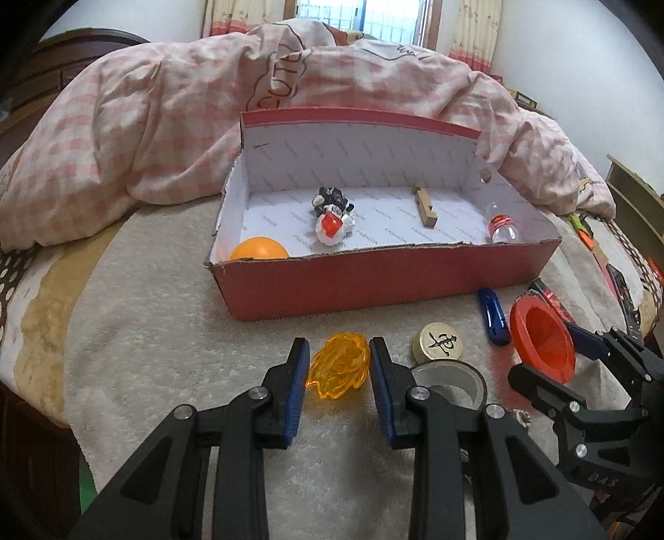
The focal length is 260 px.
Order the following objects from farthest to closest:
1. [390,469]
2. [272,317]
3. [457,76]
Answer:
1. [457,76]
2. [272,317]
3. [390,469]

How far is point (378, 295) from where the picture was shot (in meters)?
0.157

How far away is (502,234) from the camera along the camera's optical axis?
20.4 centimetres

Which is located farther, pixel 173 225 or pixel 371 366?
pixel 173 225

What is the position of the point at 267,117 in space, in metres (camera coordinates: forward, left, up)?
(0.200, 0.067, 0.153)

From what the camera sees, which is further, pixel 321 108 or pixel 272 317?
pixel 321 108

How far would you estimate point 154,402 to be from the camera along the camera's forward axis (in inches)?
4.08

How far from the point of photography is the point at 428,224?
0.231 m

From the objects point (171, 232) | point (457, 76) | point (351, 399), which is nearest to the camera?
point (351, 399)

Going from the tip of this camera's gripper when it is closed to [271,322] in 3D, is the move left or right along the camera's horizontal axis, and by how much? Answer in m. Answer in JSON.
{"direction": "left", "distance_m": 0.041}

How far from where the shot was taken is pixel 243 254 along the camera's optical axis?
0.136m

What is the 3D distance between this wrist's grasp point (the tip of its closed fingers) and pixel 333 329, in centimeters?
2.3

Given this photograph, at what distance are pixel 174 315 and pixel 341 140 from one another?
0.221 meters

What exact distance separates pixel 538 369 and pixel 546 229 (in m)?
0.152

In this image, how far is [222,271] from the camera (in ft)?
0.388

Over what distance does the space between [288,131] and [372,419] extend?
247mm

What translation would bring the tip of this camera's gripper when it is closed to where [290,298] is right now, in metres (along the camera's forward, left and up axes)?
(0.012, 0.027, 0.023)

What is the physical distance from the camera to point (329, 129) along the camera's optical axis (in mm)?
224

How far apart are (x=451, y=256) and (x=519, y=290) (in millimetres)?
110

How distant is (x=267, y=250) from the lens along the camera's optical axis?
0.459 feet

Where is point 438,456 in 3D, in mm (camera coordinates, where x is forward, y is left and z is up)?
(51, -27, -47)

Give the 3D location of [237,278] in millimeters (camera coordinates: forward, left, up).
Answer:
(124, 51, 0)

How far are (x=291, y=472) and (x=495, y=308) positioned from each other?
0.552 feet

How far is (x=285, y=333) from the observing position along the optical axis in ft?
0.486

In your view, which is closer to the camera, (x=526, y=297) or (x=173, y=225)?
(x=526, y=297)

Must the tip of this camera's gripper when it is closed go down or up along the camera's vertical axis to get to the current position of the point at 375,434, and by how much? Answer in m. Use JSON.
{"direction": "down", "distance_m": 0.044}

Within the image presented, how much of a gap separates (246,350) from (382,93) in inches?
11.43
